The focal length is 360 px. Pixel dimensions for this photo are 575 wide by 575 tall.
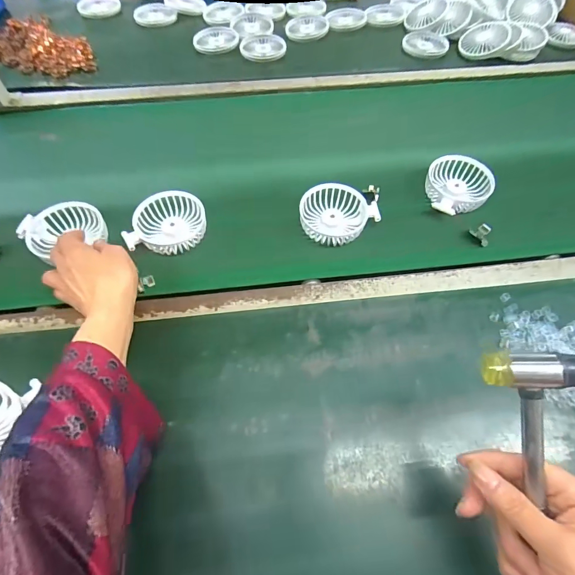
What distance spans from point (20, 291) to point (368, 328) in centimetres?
50.0

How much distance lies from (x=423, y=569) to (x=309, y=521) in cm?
10.2

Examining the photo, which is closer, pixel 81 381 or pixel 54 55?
pixel 81 381

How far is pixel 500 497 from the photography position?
0.249 meters

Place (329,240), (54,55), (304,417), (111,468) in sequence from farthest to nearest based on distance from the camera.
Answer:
(54,55) → (329,240) → (304,417) → (111,468)

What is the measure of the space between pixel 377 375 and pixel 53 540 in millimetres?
294

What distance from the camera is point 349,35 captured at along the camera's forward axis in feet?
2.352

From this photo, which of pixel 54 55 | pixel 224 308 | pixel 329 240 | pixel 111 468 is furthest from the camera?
pixel 54 55

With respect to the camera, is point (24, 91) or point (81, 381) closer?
point (81, 381)

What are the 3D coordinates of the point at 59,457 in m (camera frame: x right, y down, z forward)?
(-0.140, 0.105, 0.221)

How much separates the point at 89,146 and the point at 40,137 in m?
0.069

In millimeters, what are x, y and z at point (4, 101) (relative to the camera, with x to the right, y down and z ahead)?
(-469, -308, 596)

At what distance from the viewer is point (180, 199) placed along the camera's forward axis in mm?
482

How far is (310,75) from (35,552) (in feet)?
2.383

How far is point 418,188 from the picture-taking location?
50.9cm

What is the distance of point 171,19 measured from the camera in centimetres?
74.6

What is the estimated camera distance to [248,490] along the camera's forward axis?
1.098 feet

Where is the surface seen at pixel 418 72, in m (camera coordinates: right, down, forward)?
(0.243, -0.397, 0.664)

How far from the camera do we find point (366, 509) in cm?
32.4

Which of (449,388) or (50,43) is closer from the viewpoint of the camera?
(449,388)

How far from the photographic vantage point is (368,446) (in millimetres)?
349

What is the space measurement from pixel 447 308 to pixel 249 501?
29.3cm

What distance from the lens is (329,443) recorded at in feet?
1.140
